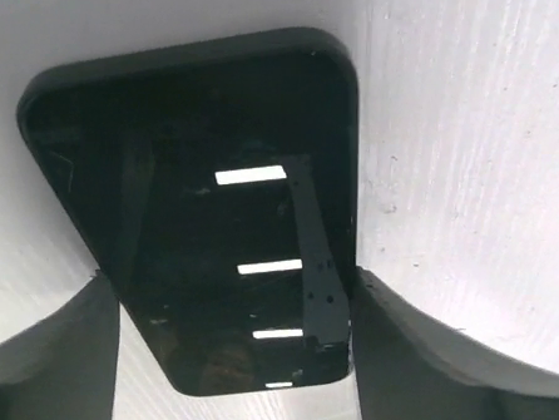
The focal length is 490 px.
How far apart, point to point, are the black phone at (203, 166) and point (262, 267)? In centimetres, please.

approx 3.9 cm

Work out how far the black phone at (203, 166) is from the camera's viewpoint. In centimetres, please.

The black phone at (203, 166) sits about 11.0 cm away.

Of point (174, 114) and point (262, 267), which sits deeper in the scene?

The more distant is point (262, 267).

If you stretched a string from point (123, 202) straight to point (203, 227), how long would it be? In centimetres, please.

It's about 2.1 cm.

what's the real distance point (339, 152) to point (174, 114)
In centimetres, please.

About 3.8 cm.

Checking: how far is point (339, 152) from my camera right now? In centimetres, please.

I'd say 11.2 cm.

